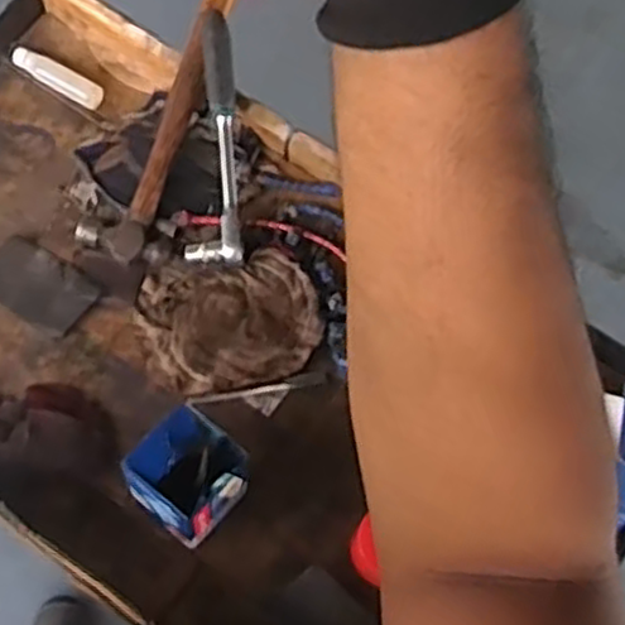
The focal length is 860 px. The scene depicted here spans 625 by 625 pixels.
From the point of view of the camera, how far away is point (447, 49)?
0.861 feet

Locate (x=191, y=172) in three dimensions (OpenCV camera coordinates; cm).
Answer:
(-12.3, -14.0, 88.1)

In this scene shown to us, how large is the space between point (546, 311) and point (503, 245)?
0.032 m

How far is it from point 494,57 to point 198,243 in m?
0.593

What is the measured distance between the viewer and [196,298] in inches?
32.05

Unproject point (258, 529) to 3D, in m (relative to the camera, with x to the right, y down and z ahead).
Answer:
(-0.048, 0.194, 0.753)

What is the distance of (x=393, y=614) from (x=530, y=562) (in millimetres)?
63

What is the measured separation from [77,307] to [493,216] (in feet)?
1.952

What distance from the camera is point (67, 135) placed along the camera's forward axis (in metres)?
0.901

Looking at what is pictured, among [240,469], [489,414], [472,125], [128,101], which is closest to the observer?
[472,125]

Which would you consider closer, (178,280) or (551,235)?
(551,235)

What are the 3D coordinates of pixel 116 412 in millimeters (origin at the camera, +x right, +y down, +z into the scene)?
(-180, 91, 775)

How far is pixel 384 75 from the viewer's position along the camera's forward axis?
10.71 inches

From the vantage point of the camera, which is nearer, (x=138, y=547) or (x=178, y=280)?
(x=138, y=547)

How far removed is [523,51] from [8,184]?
714 millimetres

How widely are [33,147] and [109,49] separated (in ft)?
0.433

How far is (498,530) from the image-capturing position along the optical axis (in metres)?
0.316

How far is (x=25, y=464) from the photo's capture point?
28.10 inches

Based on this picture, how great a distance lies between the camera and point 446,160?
0.274 metres

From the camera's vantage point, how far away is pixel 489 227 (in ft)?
0.937

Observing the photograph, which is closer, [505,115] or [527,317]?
[505,115]

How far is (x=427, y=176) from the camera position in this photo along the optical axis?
0.278 metres

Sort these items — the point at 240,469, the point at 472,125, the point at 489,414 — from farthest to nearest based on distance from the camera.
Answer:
1. the point at 240,469
2. the point at 489,414
3. the point at 472,125
